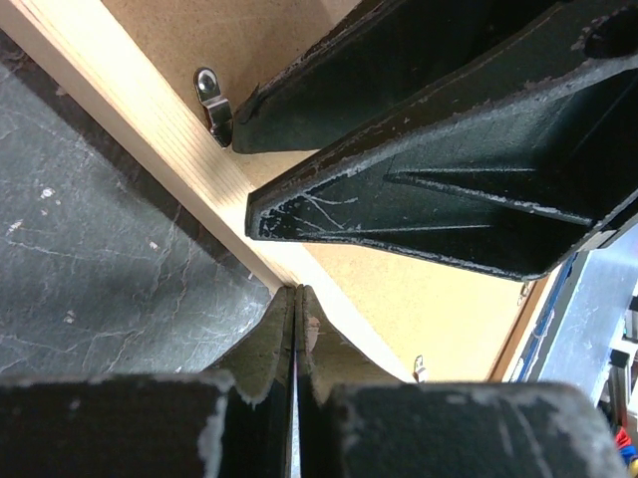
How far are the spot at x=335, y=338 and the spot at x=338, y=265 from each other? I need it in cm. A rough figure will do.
around 8 cm
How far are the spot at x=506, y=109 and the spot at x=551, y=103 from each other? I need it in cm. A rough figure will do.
around 2 cm
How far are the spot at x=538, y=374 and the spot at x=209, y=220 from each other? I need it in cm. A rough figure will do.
around 45 cm
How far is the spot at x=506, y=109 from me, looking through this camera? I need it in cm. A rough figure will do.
around 8 cm
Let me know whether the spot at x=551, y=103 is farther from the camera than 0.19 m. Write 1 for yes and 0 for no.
0
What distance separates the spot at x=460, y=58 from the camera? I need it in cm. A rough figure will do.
around 12 cm
